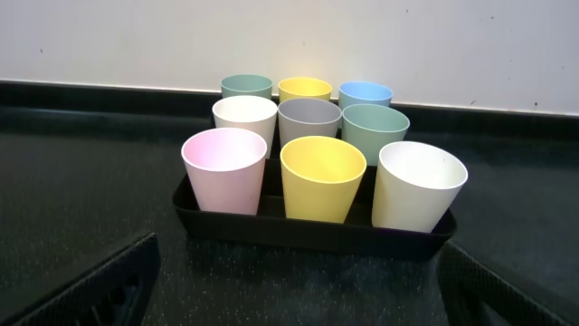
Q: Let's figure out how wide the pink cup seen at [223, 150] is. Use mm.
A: about 67 millimeters
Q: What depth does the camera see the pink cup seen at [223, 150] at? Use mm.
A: about 301 millimeters
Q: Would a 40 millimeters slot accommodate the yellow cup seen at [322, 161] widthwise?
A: no
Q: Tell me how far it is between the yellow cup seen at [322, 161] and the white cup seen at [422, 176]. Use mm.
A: about 100 millimeters
